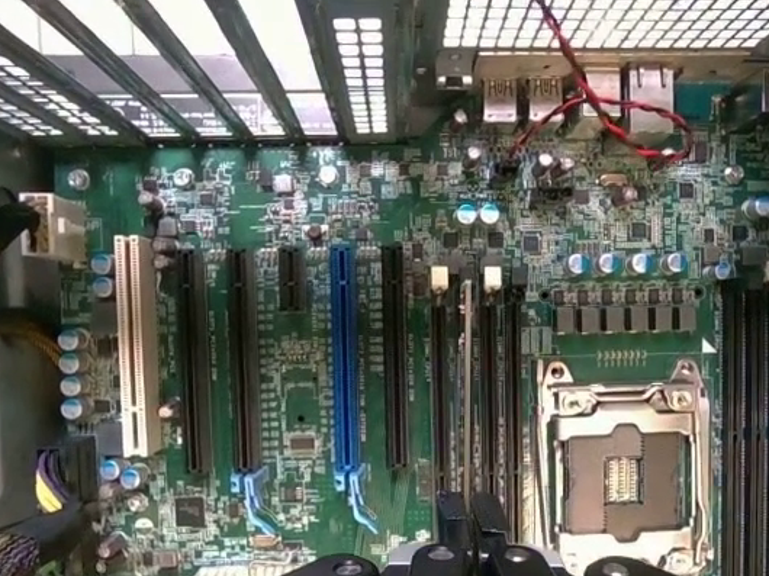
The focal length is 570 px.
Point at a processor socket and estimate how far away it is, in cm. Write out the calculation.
Location: (623, 467)
Edges: (552, 470), (708, 469)
Size in pixels = sqrt((708 - 552)**2 + (470 - 469)**2) = 156 px
Actual size ~ 6.9 cm
Distance = focal length * actual size / size in pixels = 570 * 6.9 / 156 = 25.2 cm
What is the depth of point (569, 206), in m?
0.238
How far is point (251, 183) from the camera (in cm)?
23.3
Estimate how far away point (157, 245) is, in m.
0.220
